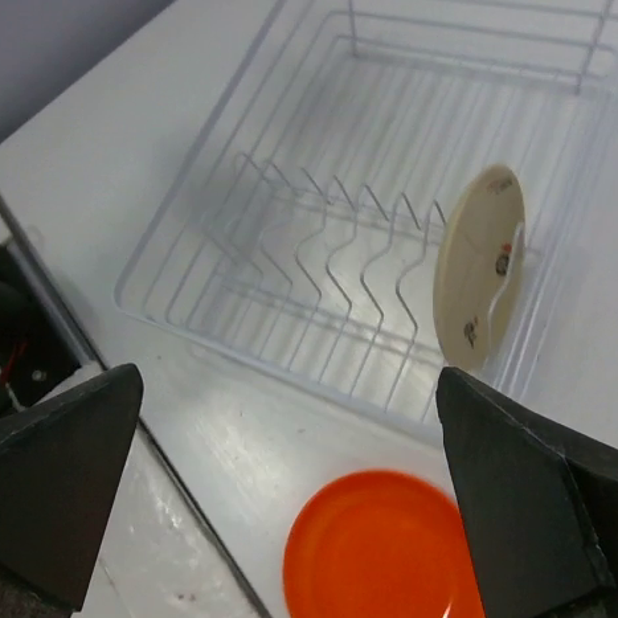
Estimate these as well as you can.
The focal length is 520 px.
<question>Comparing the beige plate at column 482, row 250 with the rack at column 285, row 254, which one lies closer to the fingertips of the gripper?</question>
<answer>the beige plate</answer>
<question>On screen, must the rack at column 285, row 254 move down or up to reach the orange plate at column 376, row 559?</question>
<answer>down</answer>
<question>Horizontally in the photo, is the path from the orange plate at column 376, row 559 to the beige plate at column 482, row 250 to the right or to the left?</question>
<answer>right</answer>
